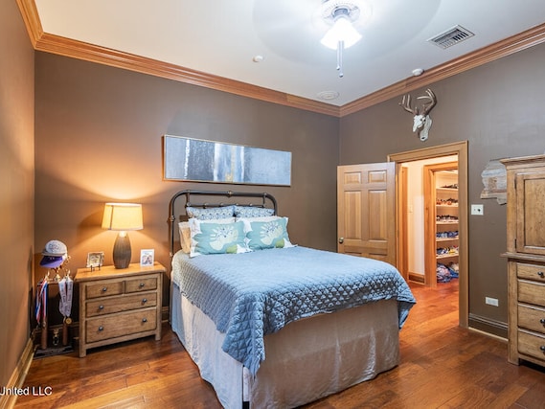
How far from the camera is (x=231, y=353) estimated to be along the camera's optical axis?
166cm

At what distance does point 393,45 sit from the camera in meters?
2.93

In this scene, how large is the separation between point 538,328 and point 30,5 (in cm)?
474

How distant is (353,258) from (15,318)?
2638 mm

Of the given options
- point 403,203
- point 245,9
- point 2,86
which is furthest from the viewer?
point 403,203

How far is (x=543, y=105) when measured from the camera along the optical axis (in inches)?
106

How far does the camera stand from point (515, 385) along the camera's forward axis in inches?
84.2

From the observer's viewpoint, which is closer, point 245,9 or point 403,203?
point 245,9

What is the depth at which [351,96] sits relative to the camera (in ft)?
14.1

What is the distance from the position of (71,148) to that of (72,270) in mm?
1209

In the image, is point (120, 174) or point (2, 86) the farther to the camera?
point (120, 174)

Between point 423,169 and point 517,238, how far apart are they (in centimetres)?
288

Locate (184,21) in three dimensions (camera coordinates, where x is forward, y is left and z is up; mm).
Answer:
(2603, 771, 1605)

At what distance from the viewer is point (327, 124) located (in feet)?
15.5

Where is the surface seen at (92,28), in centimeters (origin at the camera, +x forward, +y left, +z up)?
(270, 163, 160)

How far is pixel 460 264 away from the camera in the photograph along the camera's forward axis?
3.26 meters

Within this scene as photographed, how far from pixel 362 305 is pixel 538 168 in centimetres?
177

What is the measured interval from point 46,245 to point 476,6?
163 inches

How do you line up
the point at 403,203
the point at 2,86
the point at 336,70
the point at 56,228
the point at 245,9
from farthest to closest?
the point at 403,203 → the point at 336,70 → the point at 56,228 → the point at 245,9 → the point at 2,86

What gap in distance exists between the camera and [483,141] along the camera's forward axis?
310 centimetres

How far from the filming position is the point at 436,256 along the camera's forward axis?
5.00m

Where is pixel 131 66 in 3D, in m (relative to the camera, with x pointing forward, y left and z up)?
(3.23, 1.53, 1.50)

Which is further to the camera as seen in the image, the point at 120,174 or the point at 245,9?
the point at 120,174
